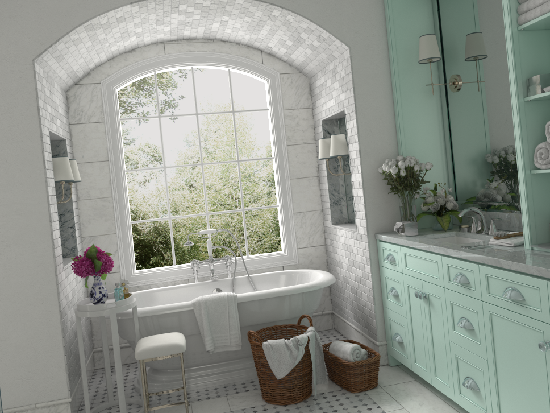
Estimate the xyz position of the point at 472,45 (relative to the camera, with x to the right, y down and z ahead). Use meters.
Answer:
(1.54, -1.25, 3.87)

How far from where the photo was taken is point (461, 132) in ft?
13.6

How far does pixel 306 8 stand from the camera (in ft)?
13.6

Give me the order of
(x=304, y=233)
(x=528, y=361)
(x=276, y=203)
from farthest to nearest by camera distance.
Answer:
1. (x=276, y=203)
2. (x=304, y=233)
3. (x=528, y=361)

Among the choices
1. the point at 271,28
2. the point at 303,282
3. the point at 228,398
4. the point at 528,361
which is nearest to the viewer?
the point at 528,361

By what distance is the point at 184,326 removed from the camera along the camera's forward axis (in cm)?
420

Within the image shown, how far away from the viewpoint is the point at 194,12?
14.3ft

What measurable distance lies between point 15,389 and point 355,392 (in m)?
2.53

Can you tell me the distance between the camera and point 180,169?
10.2m

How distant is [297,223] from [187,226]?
520 centimetres

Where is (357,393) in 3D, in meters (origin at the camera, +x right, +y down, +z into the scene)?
(0.63, 1.43, 3.90)

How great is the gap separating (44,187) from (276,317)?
7.03 feet

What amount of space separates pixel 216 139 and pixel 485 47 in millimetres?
7147

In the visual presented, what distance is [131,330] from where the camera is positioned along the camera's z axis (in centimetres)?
418

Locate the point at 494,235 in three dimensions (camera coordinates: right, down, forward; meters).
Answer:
(1.40, 0.18, 3.20)

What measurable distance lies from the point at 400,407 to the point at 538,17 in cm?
266

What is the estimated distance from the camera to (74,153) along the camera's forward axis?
16.2 feet

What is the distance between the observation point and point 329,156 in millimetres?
4935

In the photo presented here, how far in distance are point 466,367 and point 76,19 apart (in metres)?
3.68

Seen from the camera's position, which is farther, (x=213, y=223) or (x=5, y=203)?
(x=213, y=223)

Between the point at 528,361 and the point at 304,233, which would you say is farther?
the point at 304,233

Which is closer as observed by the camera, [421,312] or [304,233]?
[421,312]

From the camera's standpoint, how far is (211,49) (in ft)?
17.0
